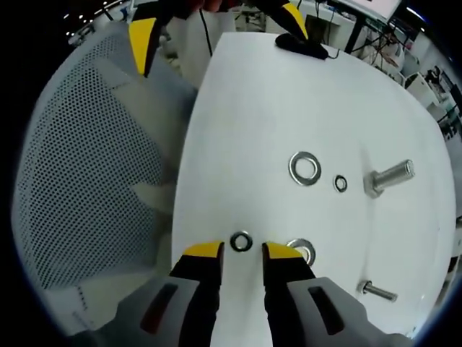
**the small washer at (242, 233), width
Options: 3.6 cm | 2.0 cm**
2.0 cm

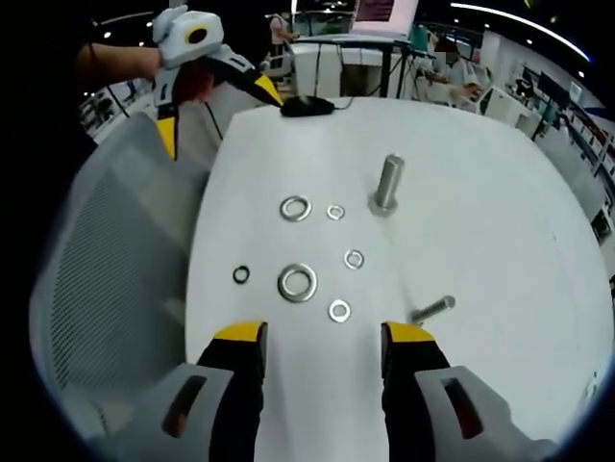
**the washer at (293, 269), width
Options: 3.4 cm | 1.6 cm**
3.4 cm

